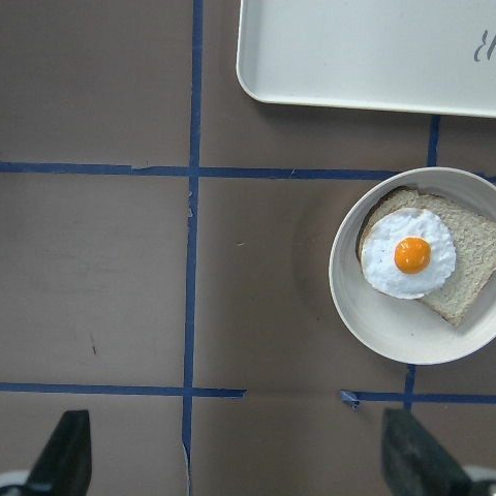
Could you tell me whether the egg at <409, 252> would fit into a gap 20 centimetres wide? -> Yes.
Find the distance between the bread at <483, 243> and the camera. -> Approximately 47.5 centimetres.
